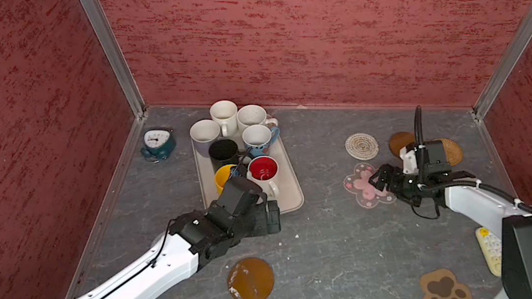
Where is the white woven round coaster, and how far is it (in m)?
(362, 147), 1.129 m
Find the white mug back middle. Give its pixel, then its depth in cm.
(225, 112), 112.4 cm
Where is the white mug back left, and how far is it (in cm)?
(203, 131), 107.8 cm
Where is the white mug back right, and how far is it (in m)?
(249, 115), 1.132 m
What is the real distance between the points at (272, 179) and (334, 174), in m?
0.208
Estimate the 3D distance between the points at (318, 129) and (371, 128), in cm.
17.6
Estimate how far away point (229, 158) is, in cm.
99.1
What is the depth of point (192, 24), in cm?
101.9
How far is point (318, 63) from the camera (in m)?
1.122
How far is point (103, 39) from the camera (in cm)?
103.6
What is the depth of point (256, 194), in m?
0.629
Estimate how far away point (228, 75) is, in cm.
116.6
